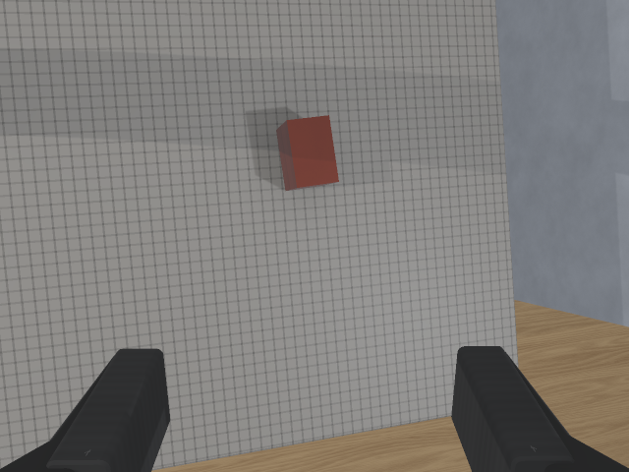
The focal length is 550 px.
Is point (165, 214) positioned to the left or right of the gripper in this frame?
left
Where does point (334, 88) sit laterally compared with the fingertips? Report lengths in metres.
right by 0.02 metres
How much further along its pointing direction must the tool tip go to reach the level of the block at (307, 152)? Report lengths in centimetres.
about 30 centimetres
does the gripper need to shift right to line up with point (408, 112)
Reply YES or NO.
YES
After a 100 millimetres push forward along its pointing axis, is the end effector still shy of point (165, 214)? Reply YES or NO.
YES
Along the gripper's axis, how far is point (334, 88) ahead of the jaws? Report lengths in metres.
about 0.36 metres
